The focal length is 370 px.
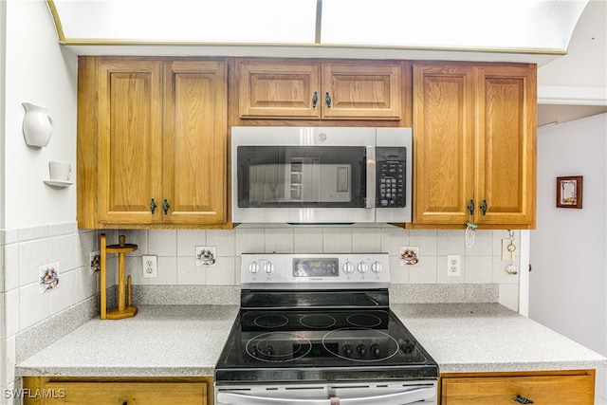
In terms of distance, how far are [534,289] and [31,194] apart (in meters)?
4.06

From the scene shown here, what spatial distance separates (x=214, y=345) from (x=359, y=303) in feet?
2.48

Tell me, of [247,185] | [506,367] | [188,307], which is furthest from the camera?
[188,307]

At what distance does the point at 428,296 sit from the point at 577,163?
2082mm

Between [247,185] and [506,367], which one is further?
[247,185]

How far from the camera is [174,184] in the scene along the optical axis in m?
1.61

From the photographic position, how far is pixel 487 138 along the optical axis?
165 cm

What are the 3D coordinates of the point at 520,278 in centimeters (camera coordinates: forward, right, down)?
(199, 117, 41)

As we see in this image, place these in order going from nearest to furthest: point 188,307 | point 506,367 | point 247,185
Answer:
point 506,367
point 247,185
point 188,307

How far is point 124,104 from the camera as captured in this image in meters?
1.61

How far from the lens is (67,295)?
1.54m

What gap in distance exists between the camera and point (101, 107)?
63.1 inches

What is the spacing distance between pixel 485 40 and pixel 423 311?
4.19 feet

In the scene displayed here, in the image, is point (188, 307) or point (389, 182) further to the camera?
point (188, 307)

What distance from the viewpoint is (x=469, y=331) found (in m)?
1.56

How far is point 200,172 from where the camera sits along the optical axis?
1.61 metres

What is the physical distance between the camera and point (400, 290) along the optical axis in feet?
6.43

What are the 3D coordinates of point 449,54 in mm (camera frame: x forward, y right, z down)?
(1600, 635, -645)

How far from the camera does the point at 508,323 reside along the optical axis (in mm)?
1661

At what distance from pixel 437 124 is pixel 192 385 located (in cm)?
145

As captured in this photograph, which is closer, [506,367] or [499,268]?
[506,367]

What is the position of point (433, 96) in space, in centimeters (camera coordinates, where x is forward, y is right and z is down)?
(165, 59, -48)

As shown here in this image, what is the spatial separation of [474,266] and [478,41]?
1.13 meters
